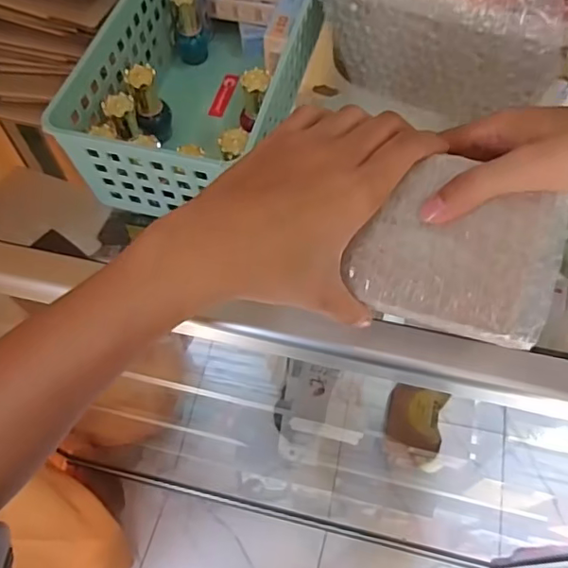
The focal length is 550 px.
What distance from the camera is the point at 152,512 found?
126.3 centimetres

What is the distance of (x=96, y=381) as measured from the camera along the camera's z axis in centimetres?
25.7

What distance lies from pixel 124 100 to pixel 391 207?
215 millimetres

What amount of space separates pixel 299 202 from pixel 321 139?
40mm

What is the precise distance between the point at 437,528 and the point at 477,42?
929mm

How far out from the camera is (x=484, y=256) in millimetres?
284

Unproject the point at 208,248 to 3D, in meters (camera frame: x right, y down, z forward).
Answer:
(-0.034, -0.016, 0.246)

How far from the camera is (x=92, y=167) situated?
1.216 feet

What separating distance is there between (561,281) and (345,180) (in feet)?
1.361

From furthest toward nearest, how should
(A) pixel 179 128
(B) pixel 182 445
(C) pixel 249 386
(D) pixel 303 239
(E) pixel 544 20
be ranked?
(B) pixel 182 445, (C) pixel 249 386, (A) pixel 179 128, (E) pixel 544 20, (D) pixel 303 239

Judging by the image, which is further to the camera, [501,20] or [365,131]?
[501,20]

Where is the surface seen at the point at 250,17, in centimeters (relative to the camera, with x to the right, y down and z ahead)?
(-2.8, -22.6, 47.6)

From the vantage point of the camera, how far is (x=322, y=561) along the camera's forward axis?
1.218 m

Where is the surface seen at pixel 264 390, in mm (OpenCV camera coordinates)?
(-20, 110, 557)

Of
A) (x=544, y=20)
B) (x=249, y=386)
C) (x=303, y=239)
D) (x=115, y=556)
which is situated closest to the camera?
(x=303, y=239)

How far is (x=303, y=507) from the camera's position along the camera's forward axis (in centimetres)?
109.2

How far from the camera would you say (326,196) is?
0.256 m

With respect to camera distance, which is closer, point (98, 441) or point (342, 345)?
point (342, 345)

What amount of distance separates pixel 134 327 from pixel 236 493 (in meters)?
0.960

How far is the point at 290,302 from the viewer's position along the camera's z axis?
0.276 meters

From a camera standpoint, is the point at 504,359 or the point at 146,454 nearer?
the point at 504,359

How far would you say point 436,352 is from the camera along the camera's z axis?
15.92 inches

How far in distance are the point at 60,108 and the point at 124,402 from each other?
970mm
